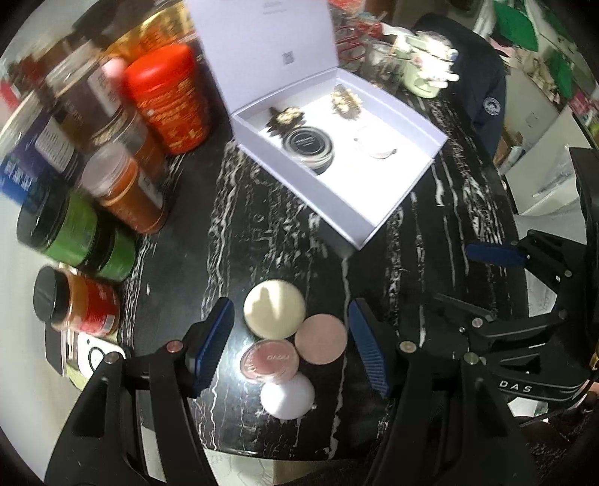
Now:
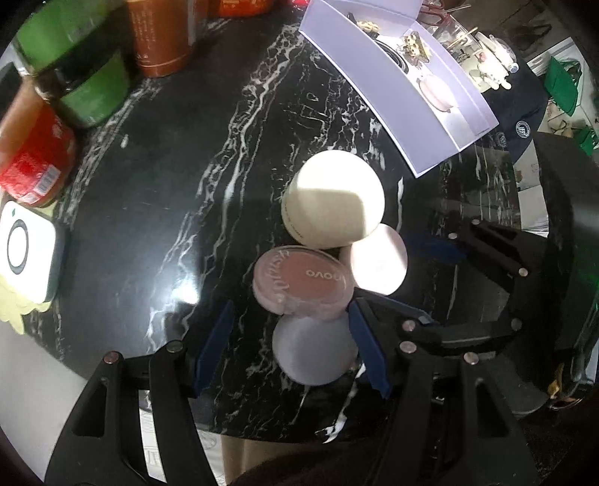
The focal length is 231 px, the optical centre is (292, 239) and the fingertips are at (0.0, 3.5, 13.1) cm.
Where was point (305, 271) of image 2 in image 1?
[266, 357]
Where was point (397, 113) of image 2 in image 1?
[324, 206]
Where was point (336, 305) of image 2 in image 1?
[285, 374]
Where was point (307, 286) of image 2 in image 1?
[268, 366]
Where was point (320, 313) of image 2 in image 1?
[280, 379]
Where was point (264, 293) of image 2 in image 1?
[246, 375]
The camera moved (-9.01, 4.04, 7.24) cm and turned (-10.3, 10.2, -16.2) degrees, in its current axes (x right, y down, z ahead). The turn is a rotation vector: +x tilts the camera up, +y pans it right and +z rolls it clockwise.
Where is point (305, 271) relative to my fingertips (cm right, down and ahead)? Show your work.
Match in image 1: (266, 357)
Lens distortion: too large to triangulate
Estimated depth ≈ 12.6 cm
Right of the camera = (x − centre x) × depth / focal length = (305 − 292) × 12.6 / 231 = 0.7 cm
Down from the camera = (y − centre y) × depth / focal length = (271 − 239) × 12.6 / 231 = 1.7 cm
Offset = (right, down, depth) − fingertips = (0.7, 1.7, 12.6) − (0.0, 3.5, 13.1) = (0.7, -1.8, -0.5) cm
Between the fingers? maybe
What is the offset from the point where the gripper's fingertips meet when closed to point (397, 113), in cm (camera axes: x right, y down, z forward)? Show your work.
Match in image 1: (324, 206)
Lens distortion: too large to triangulate
Estimated depth ≈ 17.7 cm
Right of the camera ≈ 9.9 cm
Down from the camera ≈ -11.9 cm
Offset = (right, down, depth) − fingertips = (9.9, -11.9, 17.7) − (0.0, 3.5, 13.1) = (9.9, -15.4, 4.6) cm
Between the fingers? no
